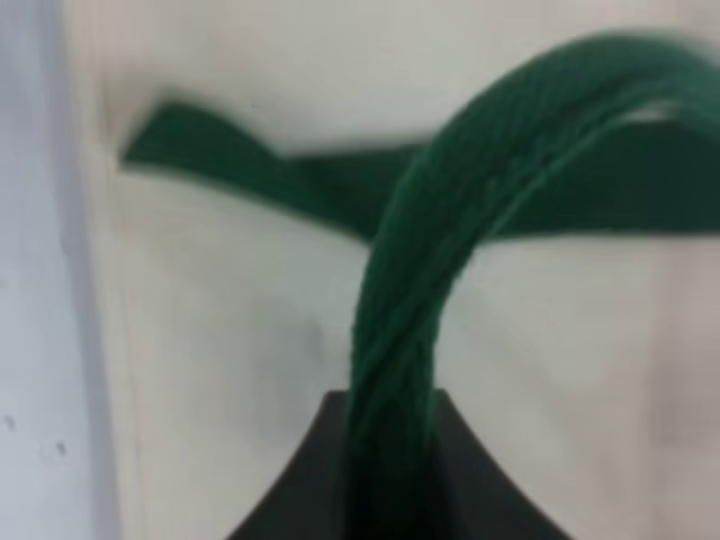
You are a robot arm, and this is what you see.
Point <174, 329> appears at a camera distance of 0.284 metres.
distance from point <102, 312> to point <187, 70> is roughly 0.104 metres
The 3D distance between point <180, 312> and point <534, 420> comes to 0.157 metres.
The estimated depth of point <180, 312> from the camera is 0.282 metres.
From where the picture was taken, point <493, 303> is about 0.280 metres away.
